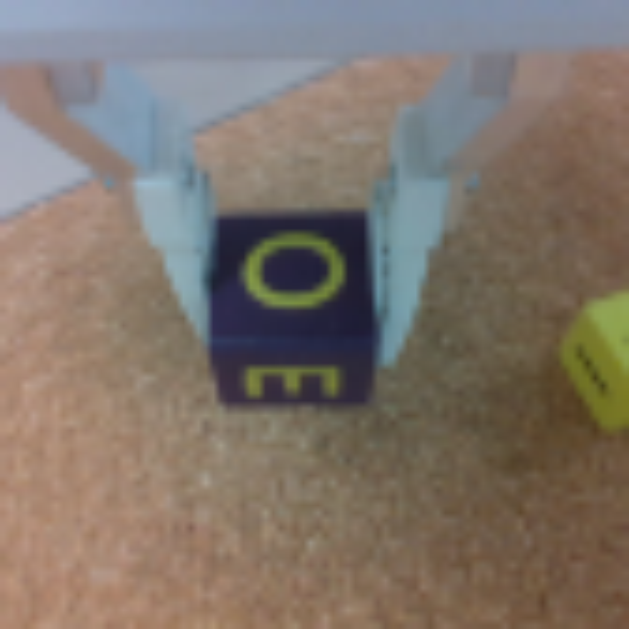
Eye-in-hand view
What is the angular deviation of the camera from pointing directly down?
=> about 28 degrees
